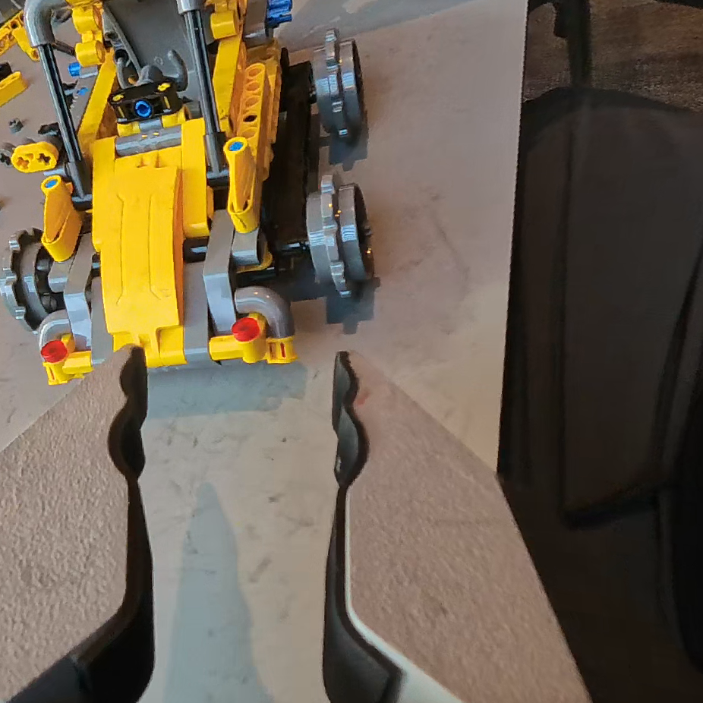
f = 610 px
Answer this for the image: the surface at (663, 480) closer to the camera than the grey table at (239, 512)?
No
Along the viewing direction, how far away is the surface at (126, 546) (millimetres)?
75 millimetres
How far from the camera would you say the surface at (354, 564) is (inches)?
3.1 inches
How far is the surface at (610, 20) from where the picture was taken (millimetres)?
1392 millimetres
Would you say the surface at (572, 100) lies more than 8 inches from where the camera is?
Yes
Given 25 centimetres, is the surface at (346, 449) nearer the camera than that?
Yes
